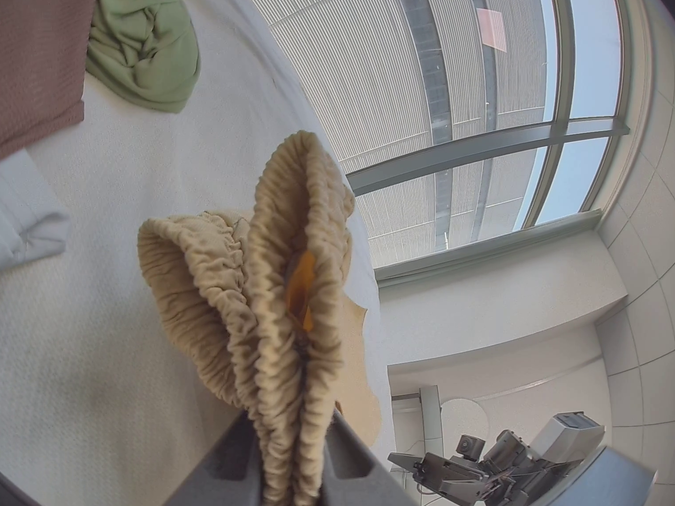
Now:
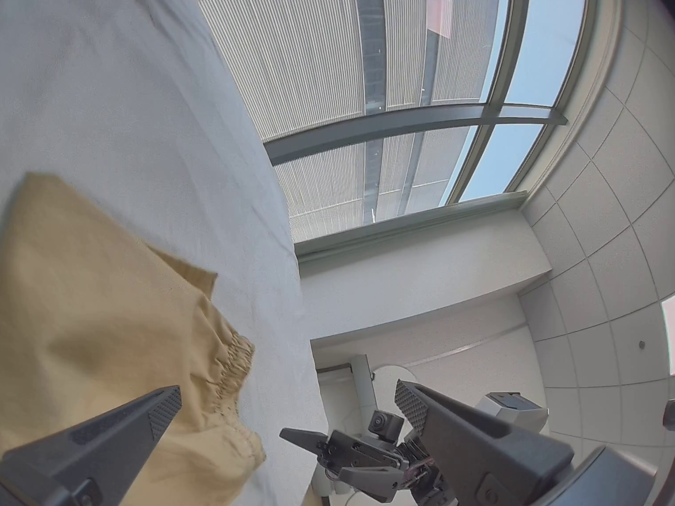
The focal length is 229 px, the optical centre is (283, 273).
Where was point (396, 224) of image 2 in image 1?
[472, 251]
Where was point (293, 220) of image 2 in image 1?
[370, 247]
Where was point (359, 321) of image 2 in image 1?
[433, 350]
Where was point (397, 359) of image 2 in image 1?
[468, 392]
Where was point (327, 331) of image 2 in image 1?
[402, 358]
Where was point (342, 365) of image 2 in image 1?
[412, 394]
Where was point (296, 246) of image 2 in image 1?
[372, 272]
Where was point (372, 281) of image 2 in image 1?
[447, 309]
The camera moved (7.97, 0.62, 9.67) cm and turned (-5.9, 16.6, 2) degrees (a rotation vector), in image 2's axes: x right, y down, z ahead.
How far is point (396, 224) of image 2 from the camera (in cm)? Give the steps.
Match in image 1: (472, 251)
Lens distortion: too large to triangulate
Estimated depth ≈ 189.3 cm
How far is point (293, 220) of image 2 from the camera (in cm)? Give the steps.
Match in image 1: (370, 247)
Lens distortion: small
Corrected for the turn = (370, 247) rotated by (5.9, -16.6, -2) degrees = (299, 223)
Parallax in x = 299 − 293 = 6 px, too small to triangulate
Estimated depth ≈ 189.2 cm
